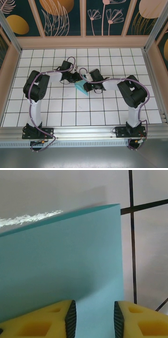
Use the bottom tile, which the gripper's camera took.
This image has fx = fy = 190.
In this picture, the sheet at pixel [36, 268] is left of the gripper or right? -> Should be left.
